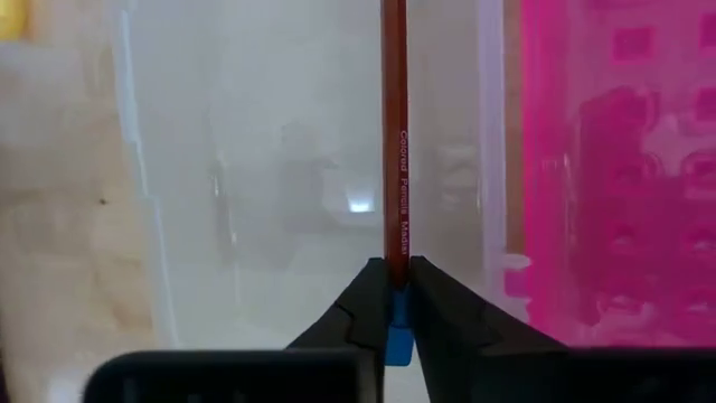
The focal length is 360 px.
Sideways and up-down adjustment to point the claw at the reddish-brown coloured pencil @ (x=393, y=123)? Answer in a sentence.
It needs 0.2 cm to the left and 4.4 cm up.
